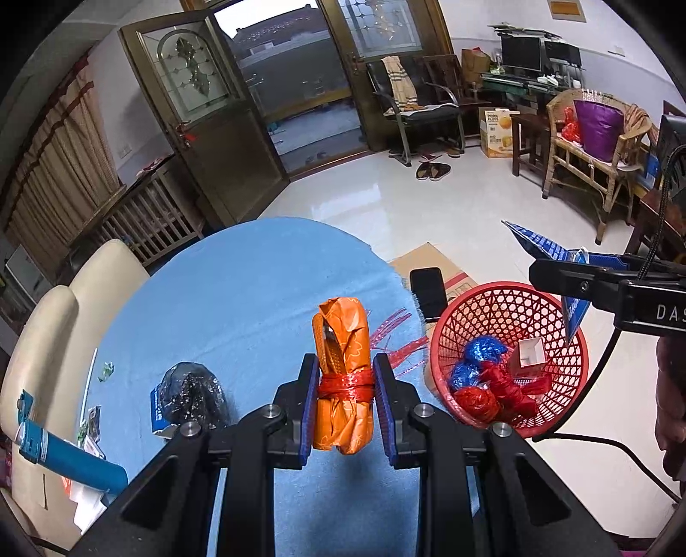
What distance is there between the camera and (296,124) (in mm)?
2275

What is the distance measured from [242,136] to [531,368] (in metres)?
2.373

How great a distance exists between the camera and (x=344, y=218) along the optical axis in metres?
1.715

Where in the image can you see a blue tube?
(68,458)

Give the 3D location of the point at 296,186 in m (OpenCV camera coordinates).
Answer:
(-0.457, -1.045, 2.383)

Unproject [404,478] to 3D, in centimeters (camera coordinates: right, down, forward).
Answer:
(5.8, 17.7, 20.3)

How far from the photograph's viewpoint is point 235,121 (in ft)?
5.561

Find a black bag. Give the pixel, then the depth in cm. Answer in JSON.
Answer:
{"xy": [193, 396], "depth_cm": 25.5}

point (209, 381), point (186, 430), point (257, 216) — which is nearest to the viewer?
point (186, 430)

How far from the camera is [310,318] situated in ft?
1.225

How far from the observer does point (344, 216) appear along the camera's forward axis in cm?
173.7

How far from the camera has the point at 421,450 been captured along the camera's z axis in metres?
0.063

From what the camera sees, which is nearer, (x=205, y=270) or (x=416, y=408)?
(x=416, y=408)

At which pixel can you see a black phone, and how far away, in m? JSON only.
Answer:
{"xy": [427, 291], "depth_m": 0.556}

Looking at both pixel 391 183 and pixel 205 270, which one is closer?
pixel 205 270

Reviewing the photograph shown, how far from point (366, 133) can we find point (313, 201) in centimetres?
100.9

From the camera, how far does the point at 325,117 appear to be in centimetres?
228.3

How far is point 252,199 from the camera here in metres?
2.085

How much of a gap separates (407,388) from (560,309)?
1.250 ft

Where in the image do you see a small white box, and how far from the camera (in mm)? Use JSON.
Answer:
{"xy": [531, 357], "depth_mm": 325}

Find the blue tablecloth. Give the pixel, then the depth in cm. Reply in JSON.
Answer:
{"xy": [240, 300], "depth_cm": 44.8}

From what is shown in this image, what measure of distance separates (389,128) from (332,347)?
8.883ft
